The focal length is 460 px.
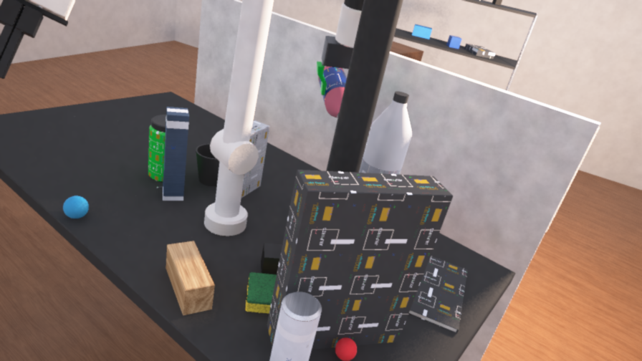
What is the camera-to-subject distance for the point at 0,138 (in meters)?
1.083

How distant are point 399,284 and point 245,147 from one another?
14.50 inches

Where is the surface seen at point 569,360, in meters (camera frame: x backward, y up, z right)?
(-1.696, -0.663, 0.915)

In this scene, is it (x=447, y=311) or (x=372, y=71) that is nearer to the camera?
(x=372, y=71)

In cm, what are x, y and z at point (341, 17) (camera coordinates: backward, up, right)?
(-97.8, 34.6, 4.3)

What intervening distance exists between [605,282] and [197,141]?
204.2 cm

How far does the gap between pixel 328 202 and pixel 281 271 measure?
151 millimetres

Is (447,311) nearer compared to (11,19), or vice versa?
(11,19)

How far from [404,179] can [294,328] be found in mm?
250

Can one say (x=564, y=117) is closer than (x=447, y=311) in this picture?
No

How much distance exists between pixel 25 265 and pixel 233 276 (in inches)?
45.33

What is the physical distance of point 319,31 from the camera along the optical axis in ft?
4.240

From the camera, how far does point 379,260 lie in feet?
2.147

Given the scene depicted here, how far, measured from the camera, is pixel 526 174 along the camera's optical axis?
3.458 feet

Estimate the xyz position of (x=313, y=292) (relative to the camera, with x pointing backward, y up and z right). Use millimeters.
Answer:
(-650, -158, -11)

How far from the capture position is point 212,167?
104.9 cm

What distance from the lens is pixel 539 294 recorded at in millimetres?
2024

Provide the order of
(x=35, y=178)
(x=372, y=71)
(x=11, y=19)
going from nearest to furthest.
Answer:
(x=11, y=19) < (x=372, y=71) < (x=35, y=178)

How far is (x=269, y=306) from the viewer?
75.0cm

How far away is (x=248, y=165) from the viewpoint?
2.857 ft

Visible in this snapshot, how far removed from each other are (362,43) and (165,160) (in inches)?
18.49

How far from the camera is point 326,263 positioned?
62.9cm

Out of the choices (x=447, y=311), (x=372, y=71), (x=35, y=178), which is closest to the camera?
(x=372, y=71)
